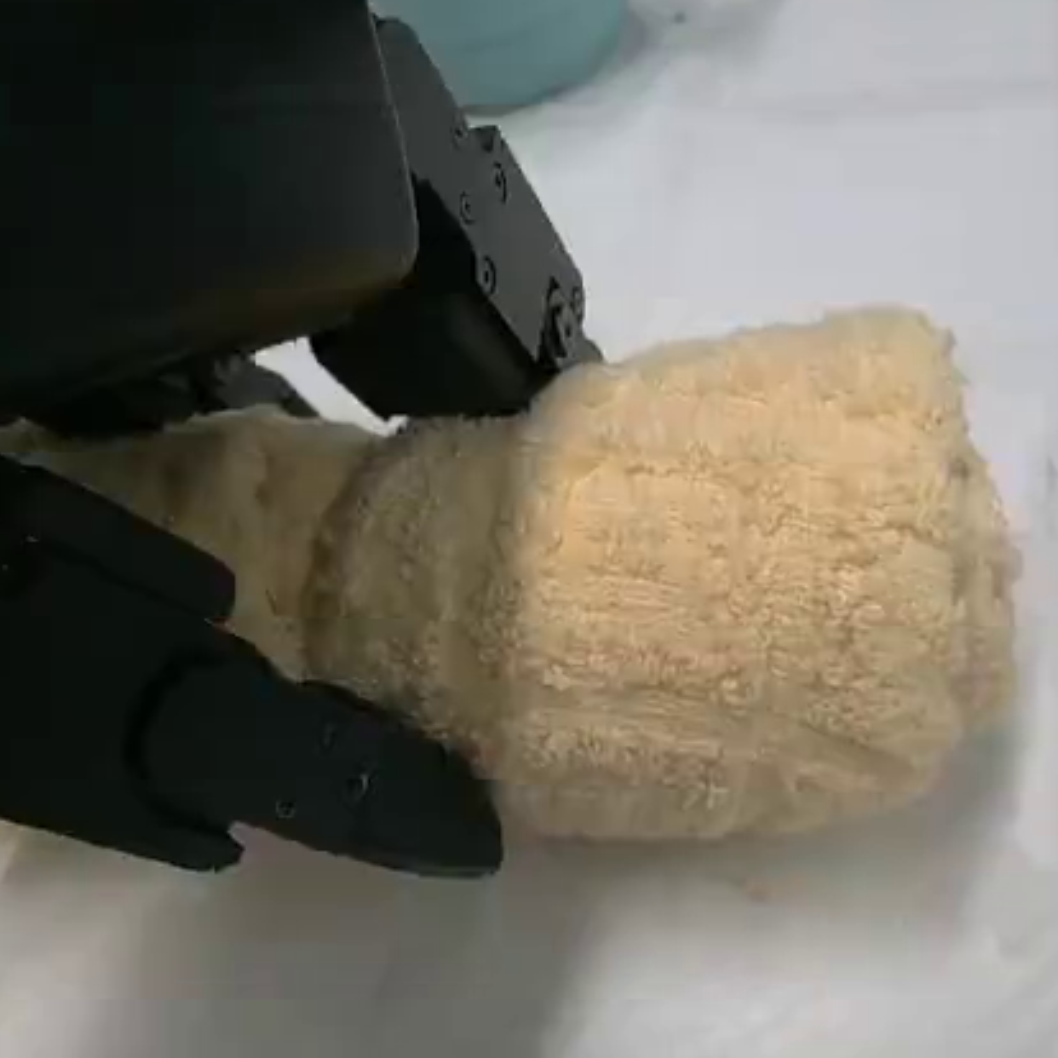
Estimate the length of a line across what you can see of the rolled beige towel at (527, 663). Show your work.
Real size ≈ 5.3 cm
Opposite edges: (493, 423), (551, 833)
Size in pixels = √((551 − 493)² + (833 − 423)²) = 414 px
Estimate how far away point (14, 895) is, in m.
0.17
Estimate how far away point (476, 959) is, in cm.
14.3
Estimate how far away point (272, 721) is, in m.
0.10
